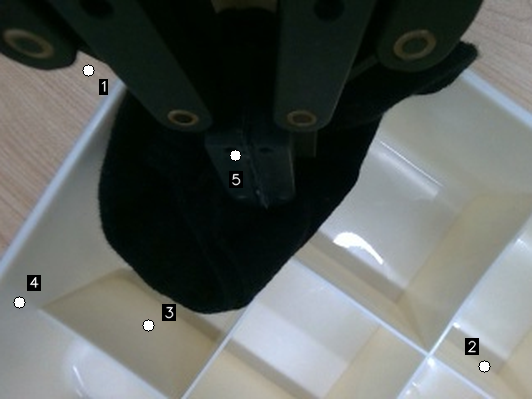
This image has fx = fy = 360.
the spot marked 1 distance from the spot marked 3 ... 118 mm
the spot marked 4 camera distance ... 117 mm
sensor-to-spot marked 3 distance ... 152 mm
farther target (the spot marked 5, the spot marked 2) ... the spot marked 2
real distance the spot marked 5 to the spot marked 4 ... 88 mm
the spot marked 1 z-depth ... 173 mm
